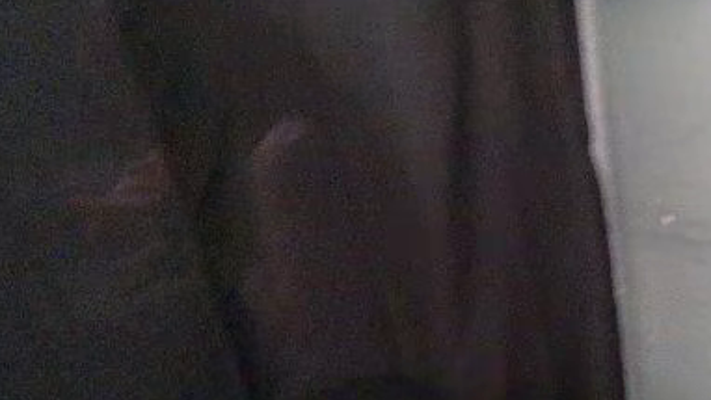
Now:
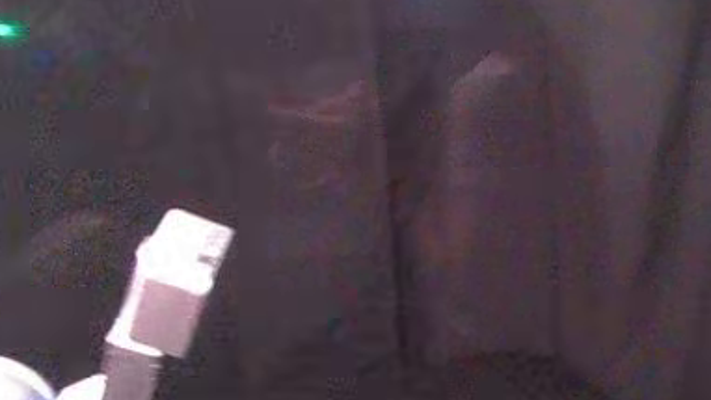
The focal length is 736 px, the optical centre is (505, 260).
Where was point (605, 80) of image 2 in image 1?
[390, 132]
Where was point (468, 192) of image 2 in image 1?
[284, 251]
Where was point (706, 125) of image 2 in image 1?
[487, 155]
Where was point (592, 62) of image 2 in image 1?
[375, 118]
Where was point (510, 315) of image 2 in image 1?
[347, 346]
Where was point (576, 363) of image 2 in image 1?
[414, 374]
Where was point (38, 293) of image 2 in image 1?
out of view
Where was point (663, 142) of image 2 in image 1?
[453, 175]
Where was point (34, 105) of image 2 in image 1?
out of view
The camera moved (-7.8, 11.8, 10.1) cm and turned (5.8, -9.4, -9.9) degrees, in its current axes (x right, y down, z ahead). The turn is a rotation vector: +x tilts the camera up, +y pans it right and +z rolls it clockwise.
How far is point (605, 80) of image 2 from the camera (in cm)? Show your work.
In image 1: (390, 132)
Lens distortion: small
Without the rotation = (390, 132) rotated by (-5.8, 9.4, 9.9) degrees = (529, 201)
Parallax in y = 201 − 80 = 121 px
Pixels from centre = 201 − 260 = -59 px
Depth = (focal length × move down − pixels from centre × move ahead) / parallax = (736 × 11.8 − (-59) × 10.1) / 121 = (8684.8 − (-595.9)) / 121 = 9280.7 / 121 = 76.7 cm
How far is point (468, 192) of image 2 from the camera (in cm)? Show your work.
In image 1: (284, 251)
Lens distortion: small
Without the rotation = (284, 251) rotated by (-5.8, 9.4, 9.9) degrees = (408, 298)
Parallax in y = 298 − 192 = 106 px
Pixels from centre = 298 − 260 = 38 px
Depth = (focal length × move down − pixels from centre × move ahead) / parallax = (736 × 11.8 − 38 × 10.1) / 106 = (8684.8 − 383.8) / 106 = 8301 / 106 = 78.3 cm
